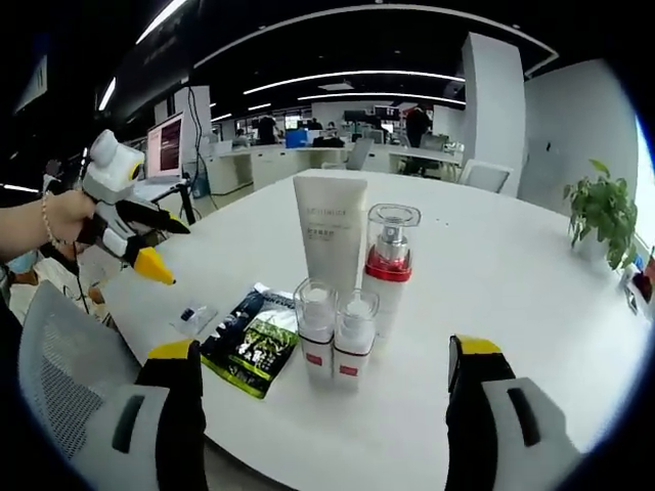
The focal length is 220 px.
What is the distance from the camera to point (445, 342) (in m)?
0.224

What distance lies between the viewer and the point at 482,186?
1014 millimetres

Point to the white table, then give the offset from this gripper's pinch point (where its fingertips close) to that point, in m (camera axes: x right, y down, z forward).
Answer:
(490, 286), offset (0.284, 0.017, 0.168)

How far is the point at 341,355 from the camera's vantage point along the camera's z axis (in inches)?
5.98

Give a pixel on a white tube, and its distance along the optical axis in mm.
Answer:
(330, 239), 178 mm

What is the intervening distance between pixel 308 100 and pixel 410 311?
653.1 centimetres

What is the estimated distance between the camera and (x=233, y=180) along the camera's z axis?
359.2 cm

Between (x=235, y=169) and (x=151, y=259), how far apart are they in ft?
12.848

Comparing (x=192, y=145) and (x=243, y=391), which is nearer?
(x=243, y=391)

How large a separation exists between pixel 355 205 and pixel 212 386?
24.5 cm

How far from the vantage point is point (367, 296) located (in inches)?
5.62

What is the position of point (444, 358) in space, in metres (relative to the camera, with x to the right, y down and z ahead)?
(0.144, 0.134, 0.204)

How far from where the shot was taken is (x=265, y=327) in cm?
26.3

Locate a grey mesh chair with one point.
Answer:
[60, 380]

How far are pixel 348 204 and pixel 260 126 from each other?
5.079 metres

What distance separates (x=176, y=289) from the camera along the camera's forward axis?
0.334 metres

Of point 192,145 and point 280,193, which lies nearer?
point 280,193

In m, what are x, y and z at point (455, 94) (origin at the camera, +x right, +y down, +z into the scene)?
(3.693, -4.252, 4.091)

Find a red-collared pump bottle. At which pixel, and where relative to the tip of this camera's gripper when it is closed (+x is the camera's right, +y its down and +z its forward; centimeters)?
(387,269), offset (3.7, -3.8, 3.1)

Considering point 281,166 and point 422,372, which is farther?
point 281,166

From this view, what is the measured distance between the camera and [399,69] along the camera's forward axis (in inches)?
135.99
